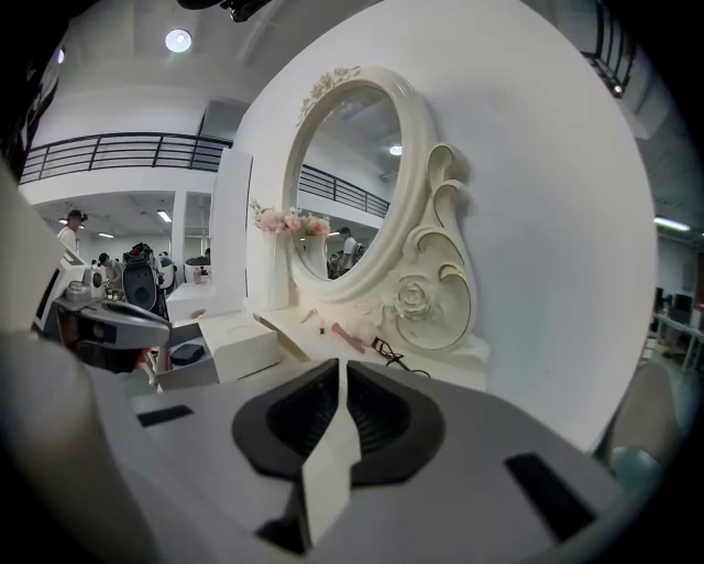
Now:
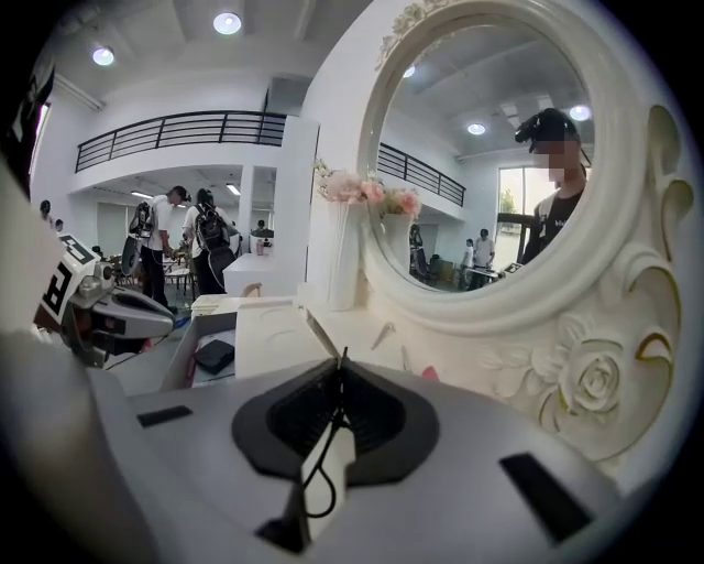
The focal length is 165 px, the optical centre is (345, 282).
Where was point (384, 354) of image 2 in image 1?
[310, 325]
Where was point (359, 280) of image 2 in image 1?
[290, 285]
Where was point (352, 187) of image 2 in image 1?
[278, 221]
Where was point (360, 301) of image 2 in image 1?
[293, 300]
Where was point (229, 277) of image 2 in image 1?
[173, 306]
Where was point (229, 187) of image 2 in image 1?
[160, 214]
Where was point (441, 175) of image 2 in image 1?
[367, 194]
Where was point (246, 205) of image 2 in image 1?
[180, 232]
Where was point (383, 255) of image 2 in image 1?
[304, 264]
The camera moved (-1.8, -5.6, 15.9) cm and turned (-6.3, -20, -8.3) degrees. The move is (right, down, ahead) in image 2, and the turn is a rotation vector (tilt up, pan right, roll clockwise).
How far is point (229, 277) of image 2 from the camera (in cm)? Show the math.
Match in image 1: (173, 306)
Lens distortion: too large to triangulate
Depth by eye ≈ 100.5 cm
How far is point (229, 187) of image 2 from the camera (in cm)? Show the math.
Match in image 1: (160, 214)
Lens distortion: too large to triangulate
Depth by eye ≈ 307.6 cm
